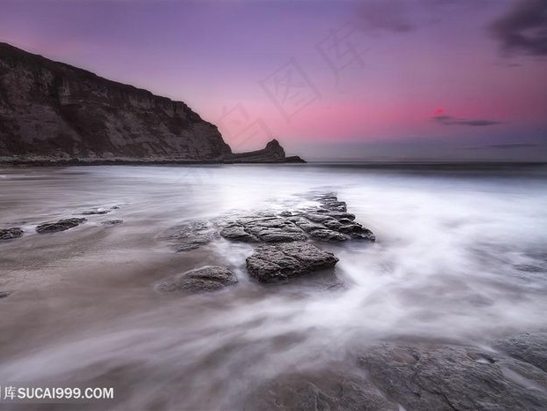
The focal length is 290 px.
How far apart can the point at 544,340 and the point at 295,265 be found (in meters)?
2.17

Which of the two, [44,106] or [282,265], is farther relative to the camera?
[44,106]

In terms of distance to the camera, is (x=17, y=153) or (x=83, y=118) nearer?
(x=17, y=153)

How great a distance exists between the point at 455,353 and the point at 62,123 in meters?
65.5

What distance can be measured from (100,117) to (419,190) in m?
63.7

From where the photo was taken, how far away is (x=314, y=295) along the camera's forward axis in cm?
296

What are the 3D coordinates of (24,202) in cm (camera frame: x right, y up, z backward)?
(-735, 9, -818)

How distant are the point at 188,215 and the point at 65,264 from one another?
3.63 metres

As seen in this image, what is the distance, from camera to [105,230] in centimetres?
519

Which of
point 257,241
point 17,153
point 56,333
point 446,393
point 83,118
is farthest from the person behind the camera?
point 83,118

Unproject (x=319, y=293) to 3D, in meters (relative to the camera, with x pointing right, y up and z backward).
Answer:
(0.48, -0.93, -3.03)

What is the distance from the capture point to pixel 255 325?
246 centimetres

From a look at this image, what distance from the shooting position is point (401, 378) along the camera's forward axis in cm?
180

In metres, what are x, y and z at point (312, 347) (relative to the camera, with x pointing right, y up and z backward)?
(0.29, -1.07, -2.17)

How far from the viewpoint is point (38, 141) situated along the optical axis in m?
46.8

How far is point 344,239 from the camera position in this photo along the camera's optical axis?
16.1ft

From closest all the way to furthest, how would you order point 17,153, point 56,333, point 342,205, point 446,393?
point 446,393
point 56,333
point 342,205
point 17,153

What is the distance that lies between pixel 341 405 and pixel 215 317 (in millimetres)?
1265

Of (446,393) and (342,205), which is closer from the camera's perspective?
(446,393)

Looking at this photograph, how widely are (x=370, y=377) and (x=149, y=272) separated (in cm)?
263

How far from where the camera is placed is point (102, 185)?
14.8m

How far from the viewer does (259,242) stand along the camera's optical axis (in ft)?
14.9

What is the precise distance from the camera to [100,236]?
4751mm
